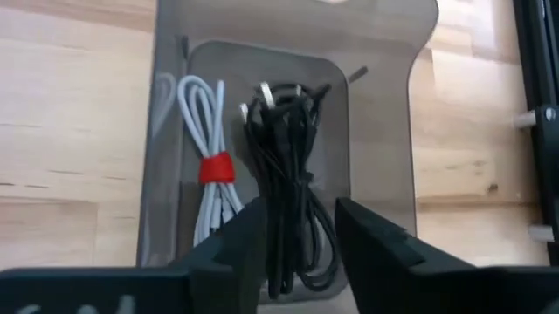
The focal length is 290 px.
Is the grey tray at 383,113 leftward or rightward of the gripper? Answer: right
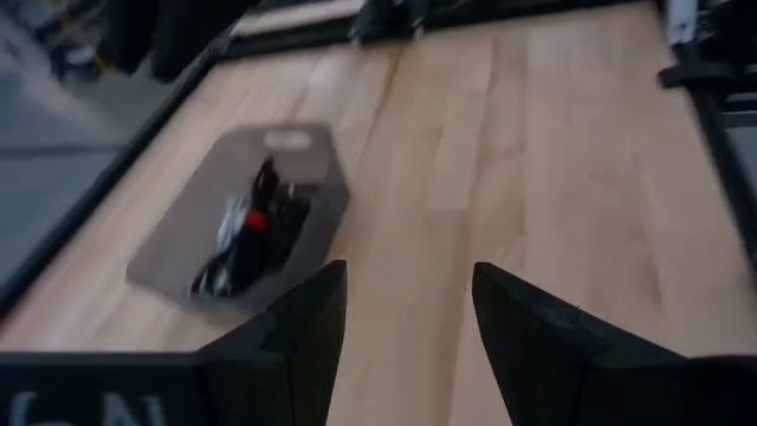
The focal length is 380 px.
Is the grey bin at 290,146 leftward or rightward of the gripper? Answer: left
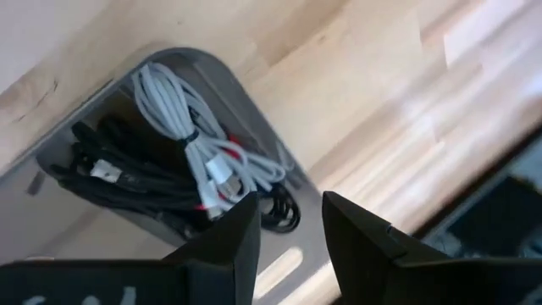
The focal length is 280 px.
Is the white coil at 194,139 leftward or rightward of the gripper? Answer: left
